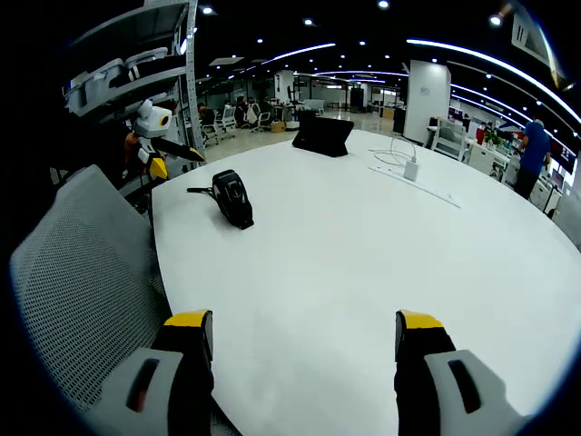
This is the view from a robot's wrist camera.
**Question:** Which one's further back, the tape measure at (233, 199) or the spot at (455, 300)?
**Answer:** The tape measure at (233, 199).

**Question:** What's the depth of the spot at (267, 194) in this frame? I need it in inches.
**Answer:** 16.5 in.

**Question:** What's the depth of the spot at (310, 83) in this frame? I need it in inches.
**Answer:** 199.7 in.

